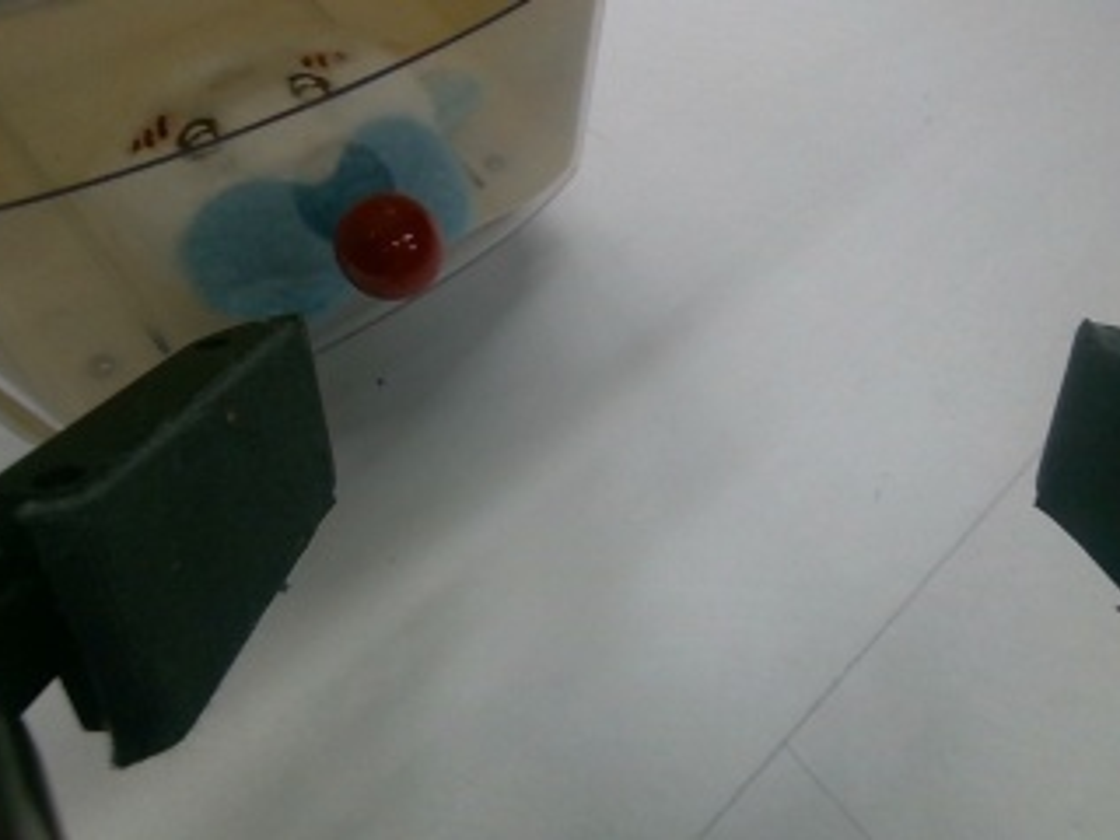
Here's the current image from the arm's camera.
Looking at the picture, what's the actual width of the red knob at column 386, row 246? Give it in inches.

0.7 inches

Now find how far the red knob at column 386, row 246 is from the counter at column 768, row 351. Give it in inches.

4.2 inches

